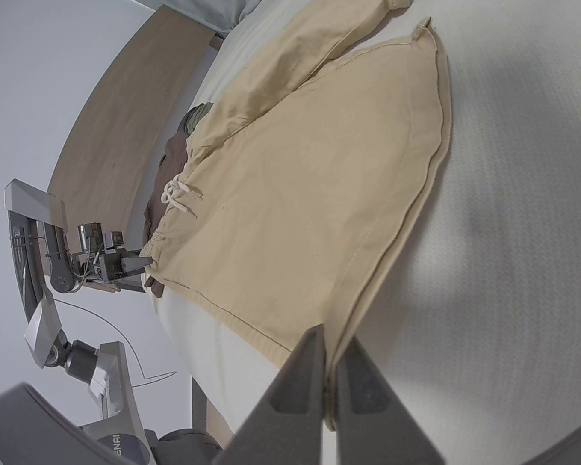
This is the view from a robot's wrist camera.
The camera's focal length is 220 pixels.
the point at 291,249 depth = 0.157 metres.
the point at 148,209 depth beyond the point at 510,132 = 0.523 metres.
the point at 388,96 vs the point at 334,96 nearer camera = The point at 388,96.
